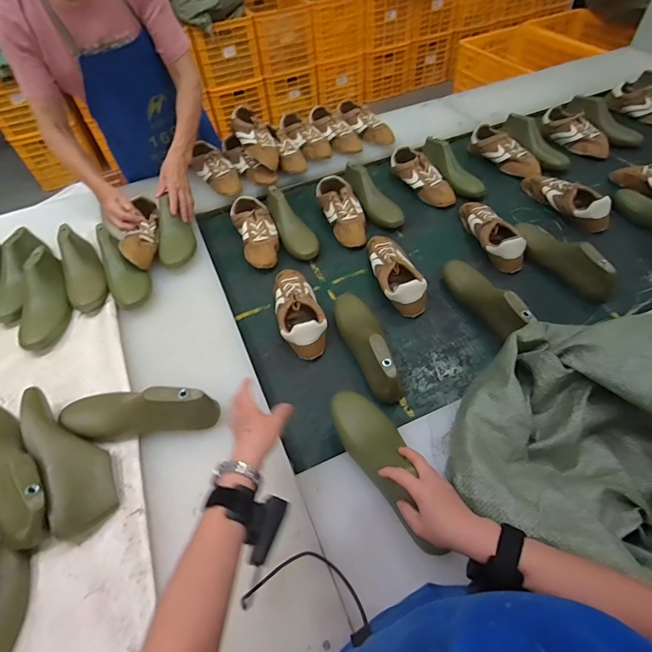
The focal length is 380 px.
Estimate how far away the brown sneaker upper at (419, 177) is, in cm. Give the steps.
Endpoints: (394, 150), (452, 205)
True span ≈ 24.1 cm
Apparent span = sqrt((452 - 394)^2 + (205 - 150)^2) = 80 px
Distance = focal length * true span / apparent span = 380 * 24.1 / 80 = 114.5 cm
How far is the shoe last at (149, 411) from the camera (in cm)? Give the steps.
Endpoints: (60, 422), (218, 403)
True span ≈ 27.5 cm
Apparent span = sqrt((218 - 60)^2 + (422 - 403)^2) = 159 px
Distance = focal length * true span / apparent span = 380 * 27.5 / 159 = 65.7 cm
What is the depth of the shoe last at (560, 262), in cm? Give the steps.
Endpoints: (515, 225), (611, 294)
True span ≈ 28.0 cm
Apparent span = sqrt((611 - 515)^2 + (294 - 225)^2) = 118 px
Distance = focal length * true span / apparent span = 380 * 28.0 / 118 = 90.2 cm
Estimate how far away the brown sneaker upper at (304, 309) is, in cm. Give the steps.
Endpoints: (278, 273), (319, 357)
True span ≈ 21.2 cm
Apparent span = sqrt((319 - 278)^2 + (357 - 273)^2) = 93 px
Distance = focal length * true span / apparent span = 380 * 21.2 / 93 = 86.6 cm
